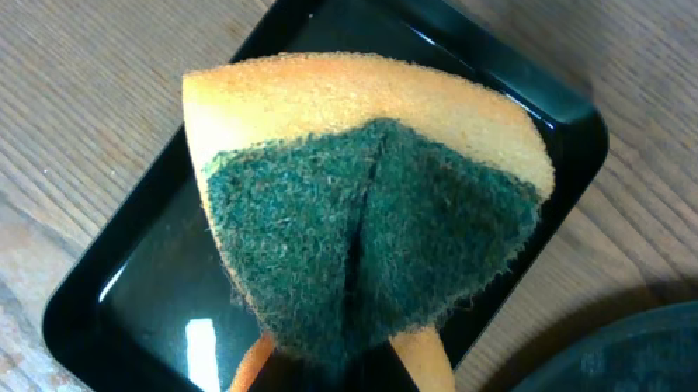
The point at (627, 228) appears at a camera distance of 11 inches.
The point at (35, 346) appears at a camera distance of 11 inches.
The direct distance between the point at (627, 228) and the point at (35, 346) works out to 14 inches.
Between the point at (407, 312) and the point at (652, 306), the greater distance from the camera belongs to the point at (652, 306).
From the viewpoint of this photo, the point at (295, 27) is 10 inches away.
